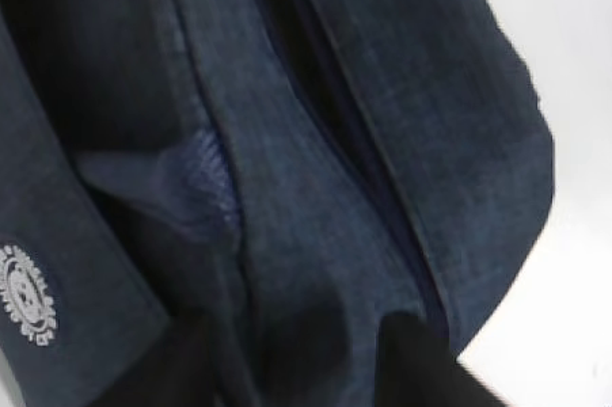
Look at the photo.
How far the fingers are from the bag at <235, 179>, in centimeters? 3.5 centimeters
